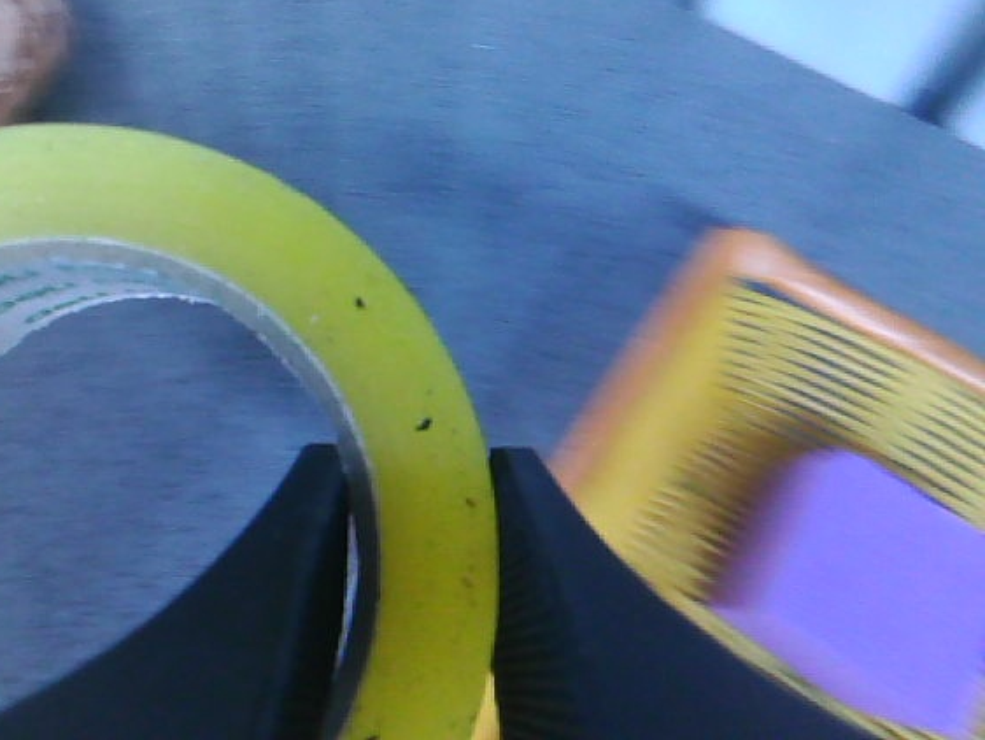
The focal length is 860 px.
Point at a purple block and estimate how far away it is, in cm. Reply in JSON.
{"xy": [854, 577], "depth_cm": 26.9}
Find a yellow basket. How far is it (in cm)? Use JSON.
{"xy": [765, 363], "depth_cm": 33.0}
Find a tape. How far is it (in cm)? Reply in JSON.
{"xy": [0, 232], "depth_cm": 9.3}
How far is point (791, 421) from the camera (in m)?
0.332
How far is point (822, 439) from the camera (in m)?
0.331
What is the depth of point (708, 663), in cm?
6.5
